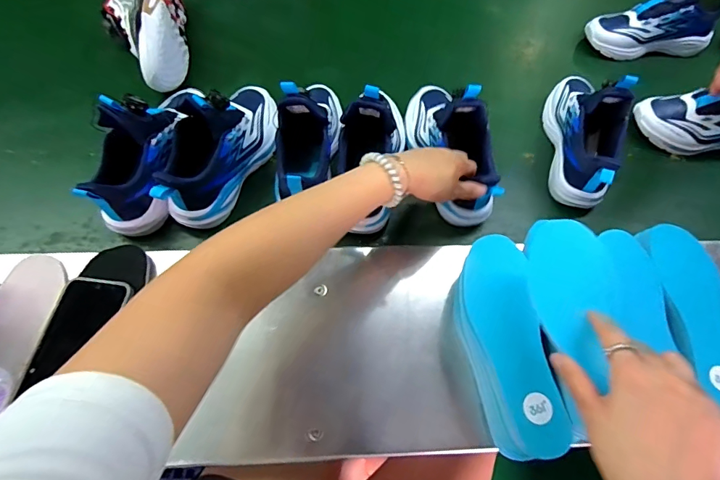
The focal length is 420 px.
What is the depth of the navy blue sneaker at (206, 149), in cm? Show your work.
Edges: (244, 86), (201, 230)
Real size across the line of sight ≈ 19.9 cm
Size in pixels = √((244 − 201)² + (230 − 86)²) = 150 px
Depth = focal length × real size / size in pixels = 420 × 19.9 / 150 = 55.7 cm
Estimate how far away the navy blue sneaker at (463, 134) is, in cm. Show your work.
Edges: (437, 86), (467, 228)
Real size across the line of sight ≈ 19.8 cm
Size in pixels = √((467 − 437)² + (228 − 86)²) = 145 px
Depth = focal length × real size / size in pixels = 420 × 19.8 / 145 = 57.4 cm
